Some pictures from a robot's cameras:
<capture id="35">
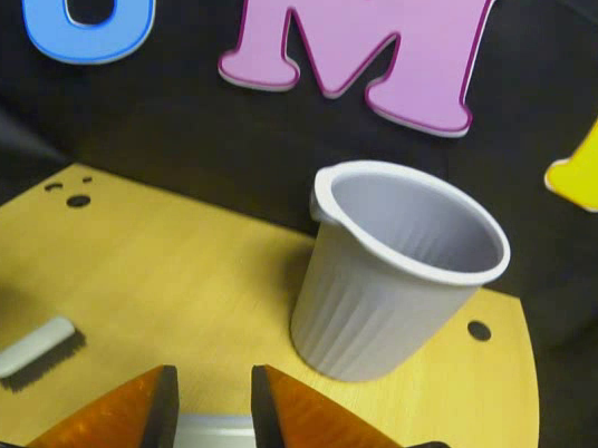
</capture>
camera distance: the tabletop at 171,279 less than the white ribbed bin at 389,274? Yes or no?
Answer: no
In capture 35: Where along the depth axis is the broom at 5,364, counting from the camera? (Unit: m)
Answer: It's roughly 0.244 m from the lens.
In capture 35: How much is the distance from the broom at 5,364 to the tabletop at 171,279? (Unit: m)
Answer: 0.280 m or so.
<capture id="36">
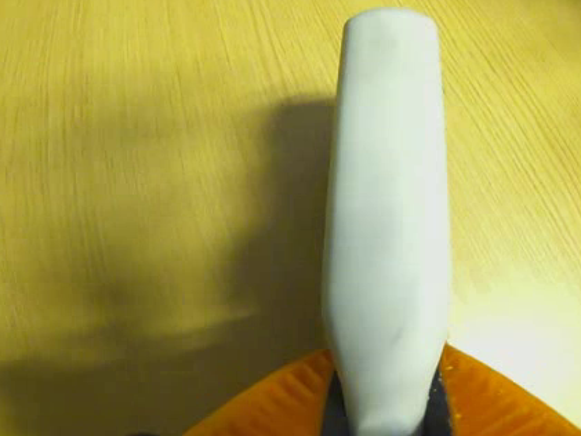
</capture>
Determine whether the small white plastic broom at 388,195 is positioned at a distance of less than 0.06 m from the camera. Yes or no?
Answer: no
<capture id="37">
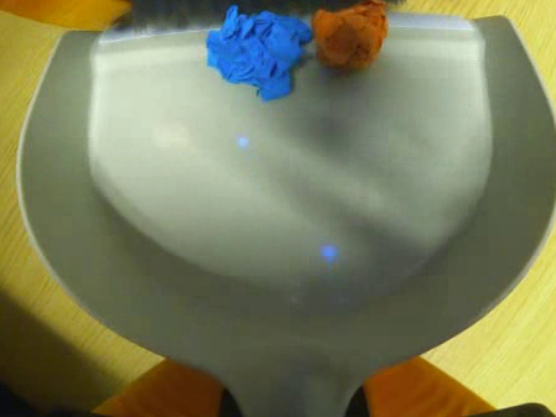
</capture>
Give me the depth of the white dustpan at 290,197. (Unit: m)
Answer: Roughly 0.170 m.
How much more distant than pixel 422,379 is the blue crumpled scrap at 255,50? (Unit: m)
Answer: 0.054 m more distance.
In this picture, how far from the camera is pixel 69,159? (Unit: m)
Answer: Roughly 0.157 m from the viewpoint.
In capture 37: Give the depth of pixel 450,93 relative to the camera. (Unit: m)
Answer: Approximately 0.163 m.
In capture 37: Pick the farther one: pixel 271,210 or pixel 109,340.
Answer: That would be pixel 109,340.
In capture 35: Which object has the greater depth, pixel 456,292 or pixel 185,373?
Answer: Pixel 185,373 is further.
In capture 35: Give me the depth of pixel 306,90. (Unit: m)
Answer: Approximately 0.453 m.
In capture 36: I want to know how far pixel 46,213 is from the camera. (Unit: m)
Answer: It's 0.191 m away.
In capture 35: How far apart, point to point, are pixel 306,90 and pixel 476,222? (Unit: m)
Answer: Close to 0.293 m.
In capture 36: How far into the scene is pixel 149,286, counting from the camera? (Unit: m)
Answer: About 0.182 m from the camera.
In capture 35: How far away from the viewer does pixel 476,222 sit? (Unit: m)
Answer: Approximately 0.417 m.
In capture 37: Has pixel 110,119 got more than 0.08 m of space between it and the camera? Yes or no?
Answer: yes
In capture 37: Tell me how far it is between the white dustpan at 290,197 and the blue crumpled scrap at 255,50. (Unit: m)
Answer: approx 0.074 m
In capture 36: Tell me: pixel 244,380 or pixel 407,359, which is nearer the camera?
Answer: Pixel 407,359 is closer.
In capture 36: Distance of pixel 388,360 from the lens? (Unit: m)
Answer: 0.101 m or so.
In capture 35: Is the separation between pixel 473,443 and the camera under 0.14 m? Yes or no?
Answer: no
